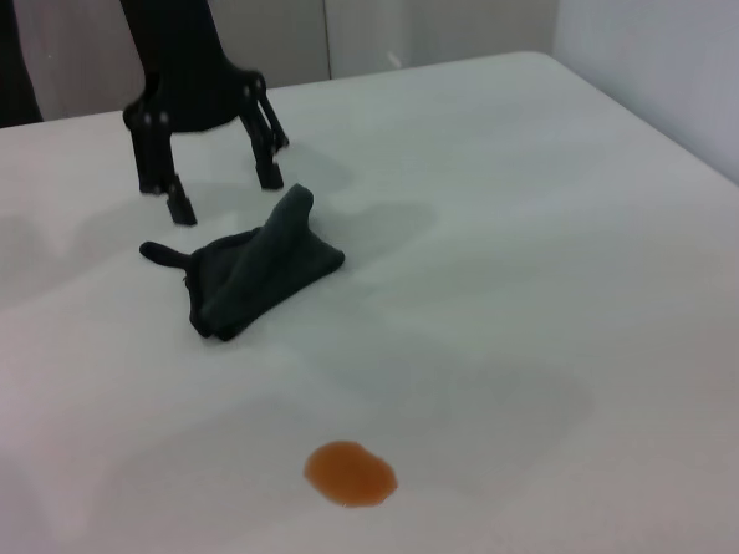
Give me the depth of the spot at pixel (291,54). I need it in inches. 73.5 inches
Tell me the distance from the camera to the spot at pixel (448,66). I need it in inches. 30.8 inches
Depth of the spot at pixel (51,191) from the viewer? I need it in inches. 24.5 inches
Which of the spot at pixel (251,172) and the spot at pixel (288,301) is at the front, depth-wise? the spot at pixel (288,301)
